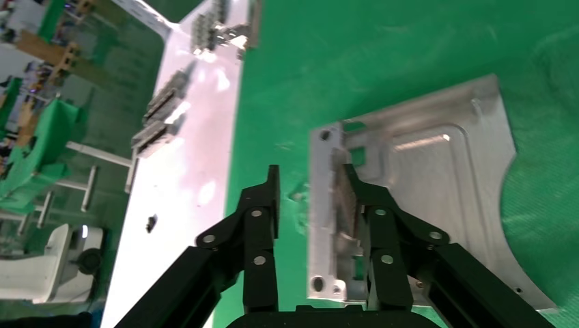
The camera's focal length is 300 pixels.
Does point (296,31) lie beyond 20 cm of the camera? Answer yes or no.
Yes.
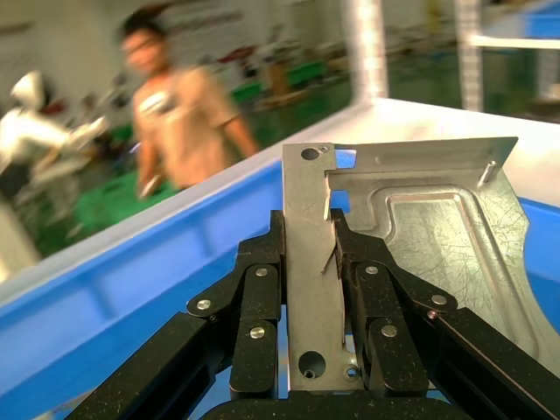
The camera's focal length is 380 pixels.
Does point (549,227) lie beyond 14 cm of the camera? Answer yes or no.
Yes.
